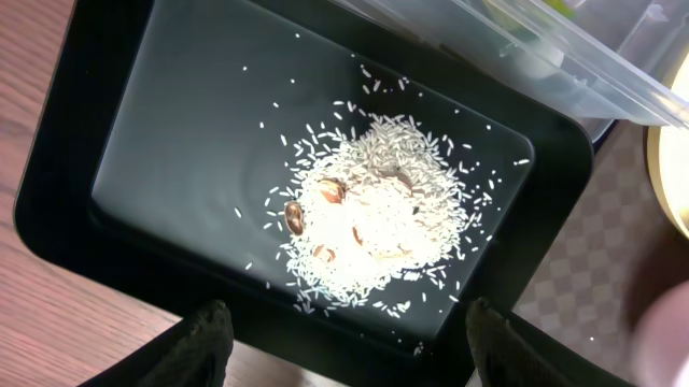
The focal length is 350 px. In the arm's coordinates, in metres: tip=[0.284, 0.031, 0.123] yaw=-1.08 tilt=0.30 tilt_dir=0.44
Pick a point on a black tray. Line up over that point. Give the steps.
Black tray: pixel (65, 161)
Spot straight below the gripper: (342, 216)
Error right in the image ≈ -0.159 m
Error up in the image ≈ 0.033 m
Image right, in the arm's axes = (cos(yaw), sin(yaw)) = (cos(-1.08), sin(-1.08)) = (0.471, -0.882)
Image up, in the arm's axes = (-sin(yaw), cos(yaw)) = (0.882, 0.471)
Move = error right × image right + error up × image up = -0.159 × (0.471, -0.882) + 0.033 × (0.882, 0.471) = (-0.046, 0.156) m
Goal = tip + move = (0.284, 0.031) + (-0.046, 0.156) = (0.238, 0.187) m
Distance to move = √((-0.046)² + 0.156²) = 0.163 m
Lined up before moving (within 0.02 m)? 0.163 ≥ 0.02, so no
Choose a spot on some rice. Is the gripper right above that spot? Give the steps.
Rice: pixel (370, 219)
Spot straight below the gripper: (342, 216)
Error right in the image ≈ 0.018 m
Error up in the image ≈ 0.000 m
Image right, in the arm's axes = (cos(yaw), sin(yaw)) = (cos(-1.08), sin(-1.08)) = (0.471, -0.882)
Image up, in the arm's axes = (-sin(yaw), cos(yaw)) = (0.882, 0.471)
Move = error right × image right + error up × image up = 0.018 × (0.471, -0.882) + 0.000 × (0.882, 0.471) = (0.008, -0.016) m
Goal = tip + move = (0.284, 0.031) + (0.008, -0.016) = (0.292, 0.015) m
Distance to move = √(0.008² + (-0.016)²) = 0.018 m
Lined up (within 0.02 m)? 0.018 < 0.02, so yes
